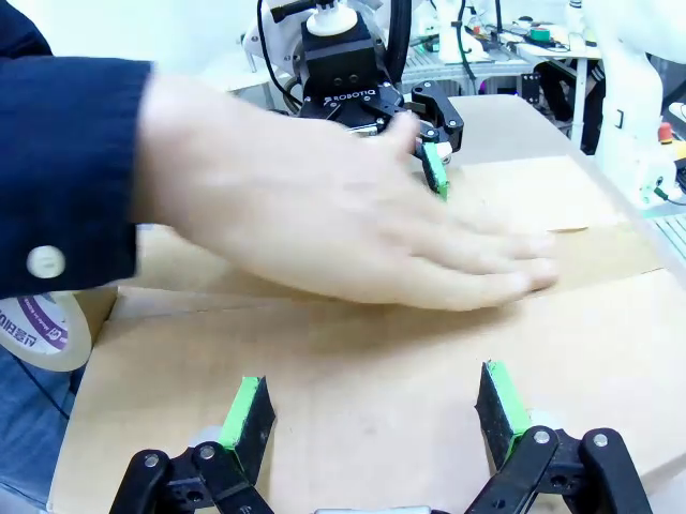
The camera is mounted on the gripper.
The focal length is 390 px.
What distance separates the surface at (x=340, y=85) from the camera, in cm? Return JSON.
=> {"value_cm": 27.2}
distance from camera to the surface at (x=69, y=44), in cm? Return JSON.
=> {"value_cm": 110.4}
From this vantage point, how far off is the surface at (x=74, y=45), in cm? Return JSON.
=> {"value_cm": 114.5}
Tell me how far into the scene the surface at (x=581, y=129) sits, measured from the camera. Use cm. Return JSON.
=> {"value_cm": 156.6}
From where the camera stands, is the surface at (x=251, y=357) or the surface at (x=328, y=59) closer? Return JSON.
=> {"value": "surface at (x=251, y=357)"}
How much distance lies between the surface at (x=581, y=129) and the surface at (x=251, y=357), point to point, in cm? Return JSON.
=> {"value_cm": 195.9}
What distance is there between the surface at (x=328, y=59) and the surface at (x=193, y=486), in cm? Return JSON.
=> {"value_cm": 26.3}
